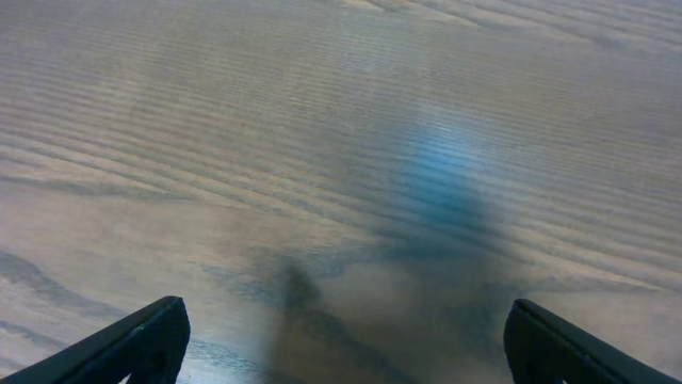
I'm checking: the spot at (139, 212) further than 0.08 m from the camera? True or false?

True.

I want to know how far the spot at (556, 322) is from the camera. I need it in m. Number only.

0.077

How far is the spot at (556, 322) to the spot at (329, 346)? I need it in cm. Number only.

11.1

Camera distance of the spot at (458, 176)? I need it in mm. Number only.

203

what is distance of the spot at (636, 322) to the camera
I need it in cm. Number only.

17.0

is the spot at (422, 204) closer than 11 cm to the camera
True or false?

False.

